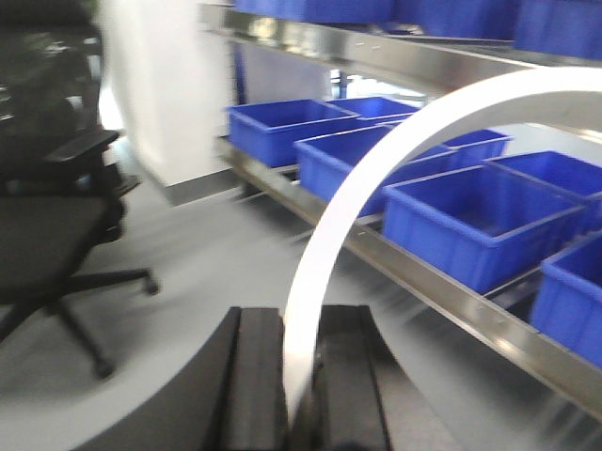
Locate a white curved PVC pipe with one point.

<377, 159>

How far away does the spot at pixel <564, 307> sit from the point where this was shot? I need it in metres.

0.98m

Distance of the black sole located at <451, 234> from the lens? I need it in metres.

The camera can't see the black sole from here.

How far from the camera would you say the spot at pixel <568, 216> is? I need it in metres.

1.27m

